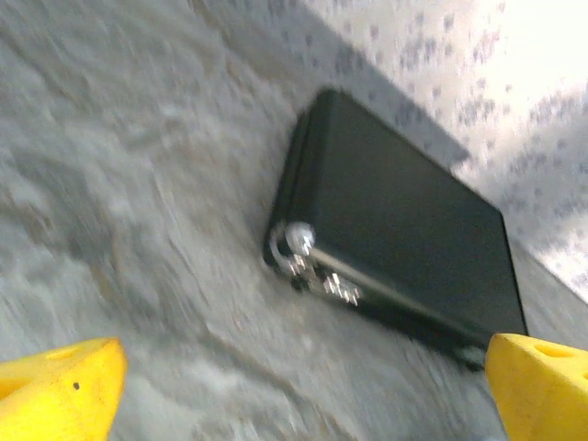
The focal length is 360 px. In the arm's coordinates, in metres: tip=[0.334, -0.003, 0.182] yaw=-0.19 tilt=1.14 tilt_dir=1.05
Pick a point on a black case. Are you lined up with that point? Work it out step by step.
Black case: at (377, 231)
Where the gripper would land if it went straight down: (137, 412)
Gap right in the picture ~ 0.141 m
Gap up in the picture ~ 0.138 m
Picture right, in the arm's axes = (cos(yaw), sin(yaw)) = (cos(-0.19), sin(-0.19)) = (0.982, -0.189)
Picture up, in the arm's axes = (-sin(yaw), cos(yaw)) = (0.189, 0.982)
Move = gap right * picture right + gap up * picture up = 0.141 * (0.982, -0.189) + 0.138 * (0.189, 0.982) = (0.165, 0.109) m
Goal = tip + move = (0.334, -0.003) + (0.165, 0.109) = (0.499, 0.106) m
Distance to move = sqrt(0.165**2 + 0.109**2) = 0.198 m
Lined up (within 0.02 m)? 0.198 >= 0.02, so no
